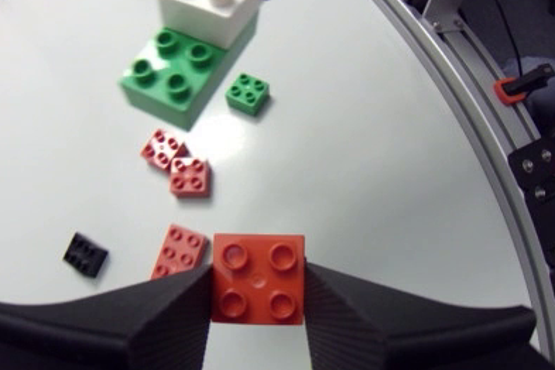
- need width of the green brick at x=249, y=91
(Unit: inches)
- I'd put it at 1.4 inches.
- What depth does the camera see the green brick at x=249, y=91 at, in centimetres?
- About 29.4 centimetres.
